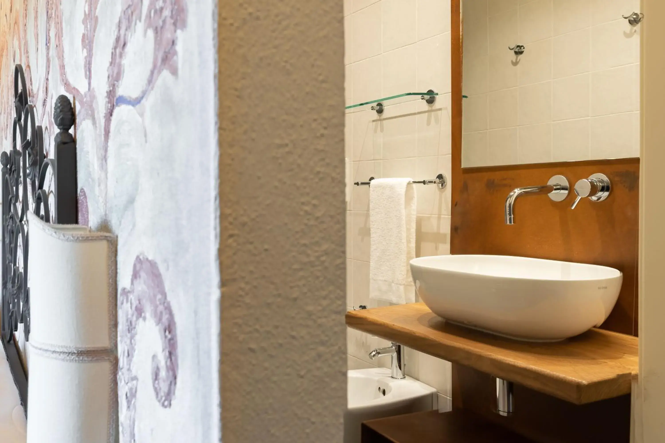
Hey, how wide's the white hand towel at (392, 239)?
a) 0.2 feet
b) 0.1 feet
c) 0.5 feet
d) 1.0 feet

c

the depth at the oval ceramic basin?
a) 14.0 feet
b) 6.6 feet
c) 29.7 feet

b

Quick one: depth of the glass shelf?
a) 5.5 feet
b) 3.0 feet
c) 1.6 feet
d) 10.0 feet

d

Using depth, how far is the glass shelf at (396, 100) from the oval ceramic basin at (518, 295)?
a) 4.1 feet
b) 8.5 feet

a

